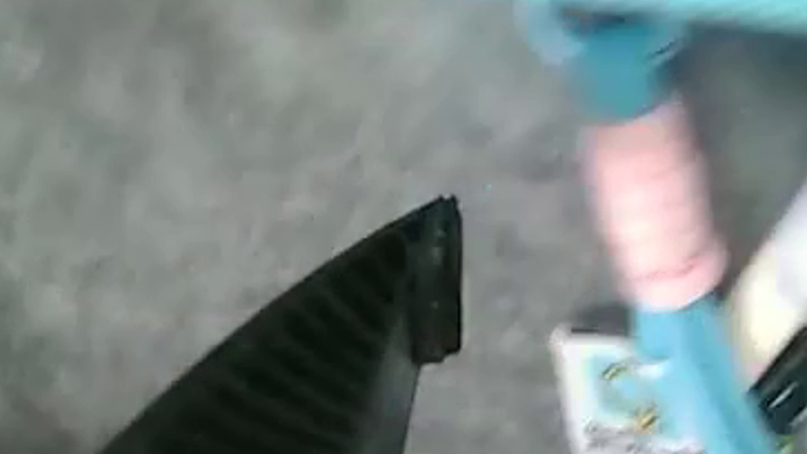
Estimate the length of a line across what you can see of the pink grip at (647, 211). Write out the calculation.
Actual span ≈ 1.7 cm
Endpoints: (598, 225), (706, 196)
Apparent span = √((706 − 598)² + (225 − 196)²) = 112 px
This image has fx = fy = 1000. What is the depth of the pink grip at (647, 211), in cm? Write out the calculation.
Depth = focal length × actual span ÷ apparent span = 1000 × 1.7 ÷ 112 = 15.2 cm
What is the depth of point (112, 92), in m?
0.157
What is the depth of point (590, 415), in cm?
18.3
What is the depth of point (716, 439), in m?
0.163
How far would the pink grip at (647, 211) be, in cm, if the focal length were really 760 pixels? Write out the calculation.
Depth = focal length × actual span ÷ apparent span = 760 × 1.7 ÷ 112 = 11.5 cm
